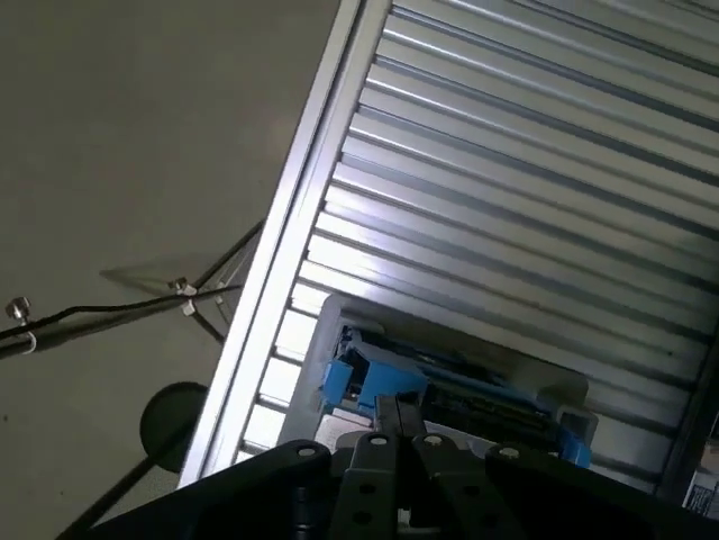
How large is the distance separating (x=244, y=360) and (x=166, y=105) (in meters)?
1.02

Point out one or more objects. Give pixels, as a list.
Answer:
- disk [449,377]

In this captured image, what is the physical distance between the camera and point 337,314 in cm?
33.7

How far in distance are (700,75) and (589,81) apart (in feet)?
0.28

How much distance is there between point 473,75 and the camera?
13.49 inches

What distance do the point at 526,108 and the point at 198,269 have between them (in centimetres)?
96.4

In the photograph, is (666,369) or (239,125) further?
(239,125)

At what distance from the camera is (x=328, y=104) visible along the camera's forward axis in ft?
1.13

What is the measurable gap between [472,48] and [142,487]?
1.27m

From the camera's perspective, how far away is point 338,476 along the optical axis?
109 millimetres

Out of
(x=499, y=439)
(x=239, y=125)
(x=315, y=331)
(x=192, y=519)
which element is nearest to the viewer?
(x=192, y=519)

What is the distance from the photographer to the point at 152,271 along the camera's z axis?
3.724ft

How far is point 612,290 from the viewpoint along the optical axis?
345mm

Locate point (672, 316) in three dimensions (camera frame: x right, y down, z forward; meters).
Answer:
(0.246, 0.032, 0.345)

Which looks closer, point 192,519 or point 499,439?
point 192,519

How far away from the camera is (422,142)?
34.3 centimetres

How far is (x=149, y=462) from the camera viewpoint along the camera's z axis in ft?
3.73

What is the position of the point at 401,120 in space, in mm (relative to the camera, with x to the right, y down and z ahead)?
(33, -120, 344)
